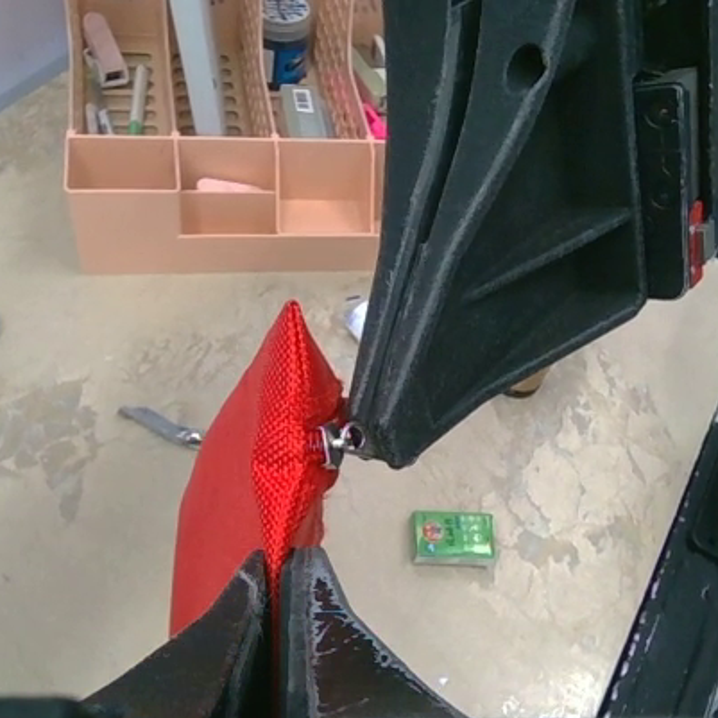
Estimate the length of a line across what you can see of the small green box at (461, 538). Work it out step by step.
Physical size ~ 5.5 cm
Edge pixels: (414, 538), (493, 538)
Size in pixels = 493 - 414 = 79 px
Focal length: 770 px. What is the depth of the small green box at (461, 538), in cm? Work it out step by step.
Depth = focal length * physical size / size in pixels = 770 * 5.5 / 79 = 53.6 cm
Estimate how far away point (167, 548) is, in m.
0.52
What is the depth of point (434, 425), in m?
0.16
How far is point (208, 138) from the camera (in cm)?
61.0
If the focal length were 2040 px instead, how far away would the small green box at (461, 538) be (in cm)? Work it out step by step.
Depth = focal length * physical size / size in pixels = 2040 * 5.5 / 79 = 142.0 cm
